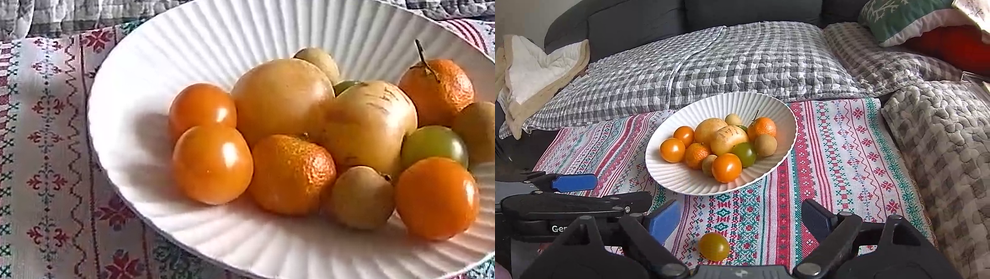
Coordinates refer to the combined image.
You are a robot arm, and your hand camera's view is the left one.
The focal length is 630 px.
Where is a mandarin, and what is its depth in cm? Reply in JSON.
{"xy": [293, 174], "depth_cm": 25.6}
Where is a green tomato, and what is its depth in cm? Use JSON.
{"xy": [434, 147], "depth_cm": 26.2}
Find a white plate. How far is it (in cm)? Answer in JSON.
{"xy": [144, 56], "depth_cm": 31.6}
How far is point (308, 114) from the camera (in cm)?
27.5
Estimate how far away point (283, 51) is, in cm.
34.8
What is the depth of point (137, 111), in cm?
29.2
